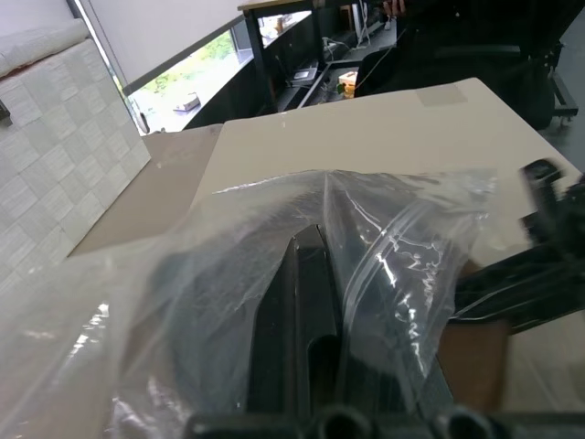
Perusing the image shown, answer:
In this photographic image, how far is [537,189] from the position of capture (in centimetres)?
14.5

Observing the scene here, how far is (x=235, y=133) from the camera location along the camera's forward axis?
0.507 metres

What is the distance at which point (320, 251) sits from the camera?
0.250 ft

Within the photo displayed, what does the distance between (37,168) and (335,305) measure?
0.357 metres

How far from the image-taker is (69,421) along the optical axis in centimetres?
14.4

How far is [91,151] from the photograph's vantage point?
38.6 cm

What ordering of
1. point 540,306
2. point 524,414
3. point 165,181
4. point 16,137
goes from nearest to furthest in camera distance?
point 524,414, point 540,306, point 16,137, point 165,181

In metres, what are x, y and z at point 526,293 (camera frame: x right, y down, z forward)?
(0.088, 0.027, 0.132)

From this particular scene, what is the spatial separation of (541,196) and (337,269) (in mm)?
111

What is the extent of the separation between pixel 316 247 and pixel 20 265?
0.338m

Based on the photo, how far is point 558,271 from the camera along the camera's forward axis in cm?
12.6

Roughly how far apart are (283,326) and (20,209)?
0.346 m

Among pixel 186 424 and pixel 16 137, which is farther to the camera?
pixel 16 137

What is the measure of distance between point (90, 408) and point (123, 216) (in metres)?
0.283

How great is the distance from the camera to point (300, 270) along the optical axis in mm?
72

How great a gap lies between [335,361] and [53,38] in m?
0.409

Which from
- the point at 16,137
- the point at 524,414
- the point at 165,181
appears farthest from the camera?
the point at 165,181

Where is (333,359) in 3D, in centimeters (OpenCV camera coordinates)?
(0.7, 2.4, 6.1)

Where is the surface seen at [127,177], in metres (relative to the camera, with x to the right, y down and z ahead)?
(-0.202, -0.054, 0.444)

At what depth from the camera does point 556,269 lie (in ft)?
0.414

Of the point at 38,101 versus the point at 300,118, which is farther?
the point at 300,118

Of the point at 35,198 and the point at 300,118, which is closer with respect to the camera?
the point at 35,198

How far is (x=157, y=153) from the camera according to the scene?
1.681 ft
